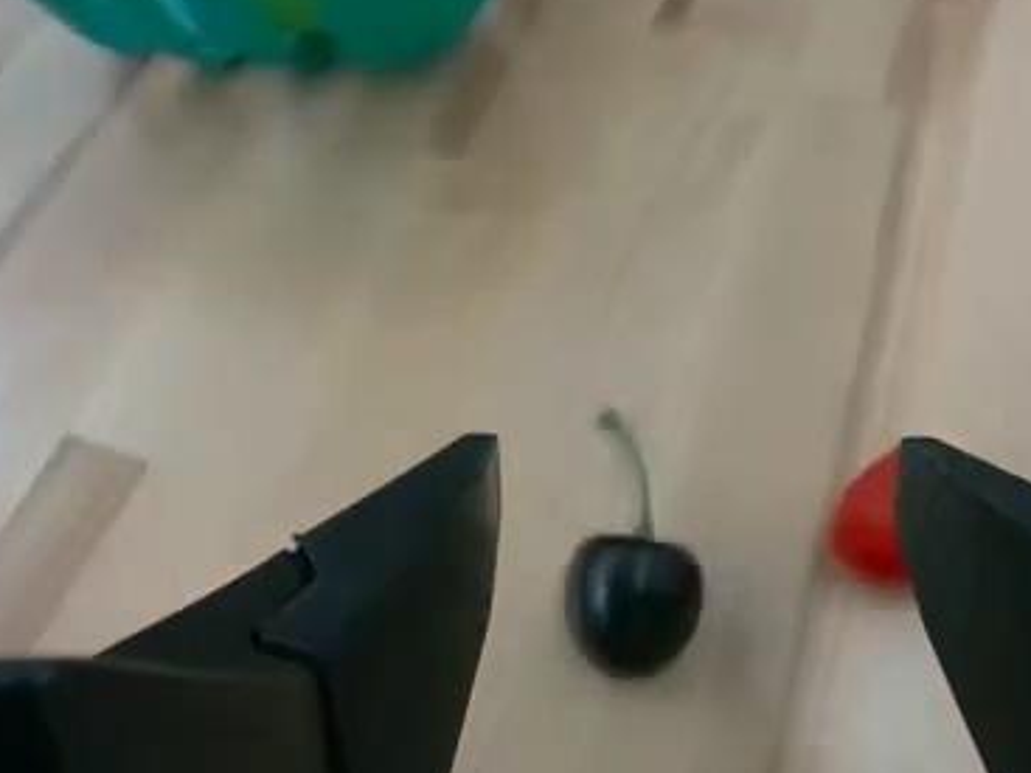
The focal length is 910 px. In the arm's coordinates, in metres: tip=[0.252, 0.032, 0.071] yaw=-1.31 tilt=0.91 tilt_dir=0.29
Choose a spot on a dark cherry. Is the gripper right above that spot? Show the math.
Dark cherry: pixel (633, 597)
Spot straight below the gripper: (689, 609)
Gap right in the image ≈ -0.010 m
Gap up in the image ≈ 0.001 m
Image right, in the arm's axes = (cos(yaw), sin(yaw)) = (cos(-1.31), sin(-1.31)) = (0.258, -0.966)
Image up, in the arm's axes = (-sin(yaw), cos(yaw)) = (0.966, 0.258)
Move = gap right * image right + gap up * image up = -0.010 * (0.258, -0.966) + 0.001 * (0.966, 0.258) = (-0.002, 0.010) m
Goal = tip + move = (0.252, 0.032) + (-0.002, 0.010) = (0.250, 0.042) m
Length of the move = sqrt((-0.002)^2 + 0.010^2) = 0.010 m
Lined up (within 0.02 m)? 0.010 < 0.02, so yes
